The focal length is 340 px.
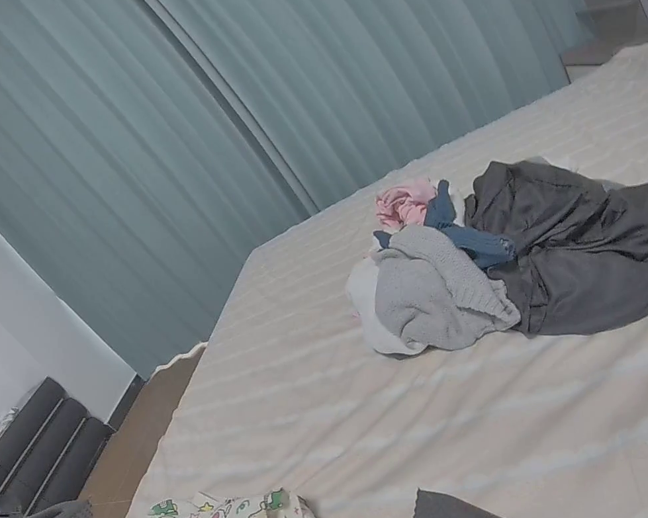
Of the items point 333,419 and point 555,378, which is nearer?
point 555,378

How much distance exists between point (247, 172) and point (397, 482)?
1469 mm

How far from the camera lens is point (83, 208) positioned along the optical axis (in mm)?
1578

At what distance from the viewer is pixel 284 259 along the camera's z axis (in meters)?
1.133

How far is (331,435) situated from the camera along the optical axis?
0.417 m

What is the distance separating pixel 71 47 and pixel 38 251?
1.178 m

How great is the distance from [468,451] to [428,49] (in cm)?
150.3

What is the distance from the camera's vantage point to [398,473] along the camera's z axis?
0.325m

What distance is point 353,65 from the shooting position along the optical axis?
1.377 meters

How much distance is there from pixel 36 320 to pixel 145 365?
2.630 ft

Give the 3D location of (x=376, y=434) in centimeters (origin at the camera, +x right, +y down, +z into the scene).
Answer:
(7.2, 20.8, 38.6)

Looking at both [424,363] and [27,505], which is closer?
[424,363]

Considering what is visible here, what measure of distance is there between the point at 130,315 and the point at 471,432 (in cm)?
206.9

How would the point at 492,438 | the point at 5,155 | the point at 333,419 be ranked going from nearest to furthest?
the point at 492,438
the point at 333,419
the point at 5,155

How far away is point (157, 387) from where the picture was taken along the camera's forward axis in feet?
6.284

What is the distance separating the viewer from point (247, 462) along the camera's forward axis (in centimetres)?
44.2

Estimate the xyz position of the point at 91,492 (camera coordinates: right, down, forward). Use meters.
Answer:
(-1.198, 1.211, 1.256)

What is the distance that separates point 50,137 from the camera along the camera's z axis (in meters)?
1.401

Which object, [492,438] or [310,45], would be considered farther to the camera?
[310,45]

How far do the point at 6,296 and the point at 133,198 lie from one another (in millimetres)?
985

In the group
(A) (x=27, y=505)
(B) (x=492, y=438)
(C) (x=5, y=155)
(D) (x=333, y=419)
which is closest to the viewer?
(B) (x=492, y=438)

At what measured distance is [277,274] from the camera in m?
1.049

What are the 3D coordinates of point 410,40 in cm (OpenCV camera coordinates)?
(37.5, -88.8, 133.7)
